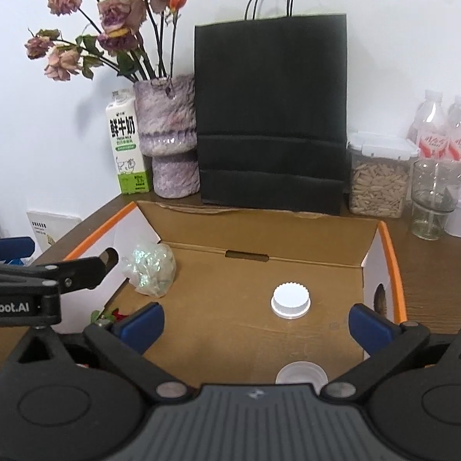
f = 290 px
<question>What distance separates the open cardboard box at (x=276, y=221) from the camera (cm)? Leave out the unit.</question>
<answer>34.4</answer>
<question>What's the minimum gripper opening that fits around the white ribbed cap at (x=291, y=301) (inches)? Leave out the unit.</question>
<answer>1.6</answer>
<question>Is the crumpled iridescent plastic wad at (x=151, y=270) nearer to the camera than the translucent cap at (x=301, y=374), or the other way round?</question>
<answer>translucent cap</answer>
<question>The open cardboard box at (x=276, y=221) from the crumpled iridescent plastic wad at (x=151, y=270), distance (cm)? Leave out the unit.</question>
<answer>15.6</answer>
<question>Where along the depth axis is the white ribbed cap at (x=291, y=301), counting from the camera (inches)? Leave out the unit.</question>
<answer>11.3</answer>
